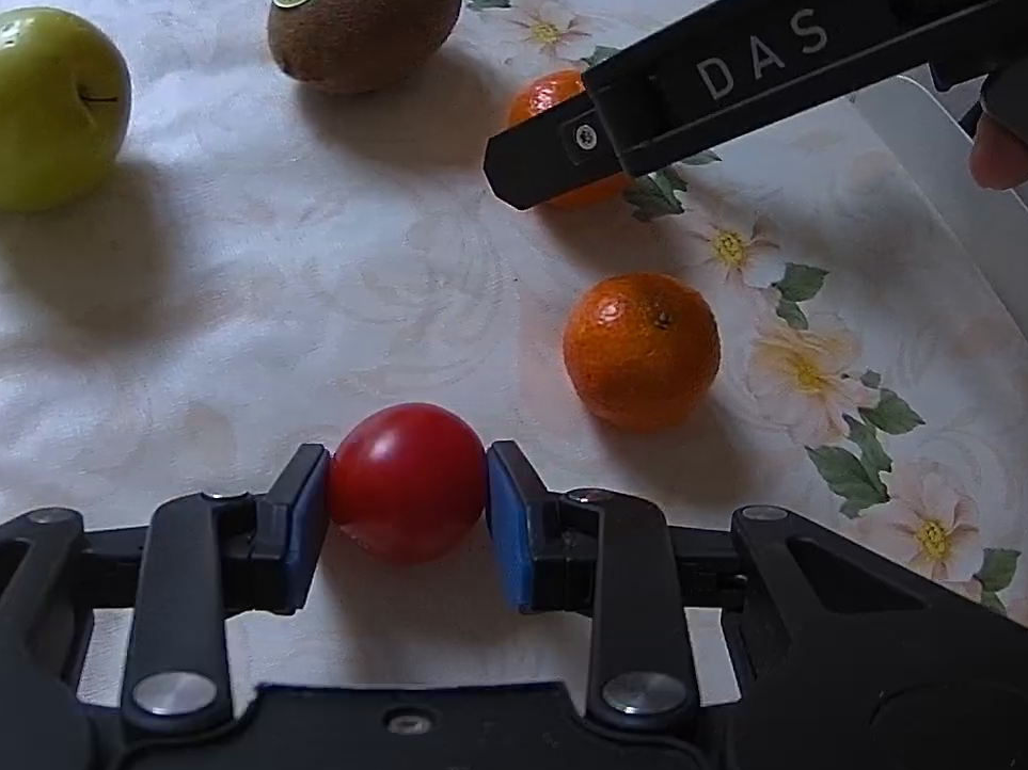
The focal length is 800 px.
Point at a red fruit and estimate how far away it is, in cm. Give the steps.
Pixel: (406, 488)
Edges: (358, 544), (459, 419)
Size in the image = √((459 − 358)² + (544 − 419)²) = 161 px
Physical size ≈ 2.9 cm
Distance from the camera = focal length × physical size ÷ size in the image = 800 × 2.9 ÷ 161 = 14.4 cm
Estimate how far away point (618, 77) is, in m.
0.121
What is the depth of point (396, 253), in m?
0.198
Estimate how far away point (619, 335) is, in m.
0.161
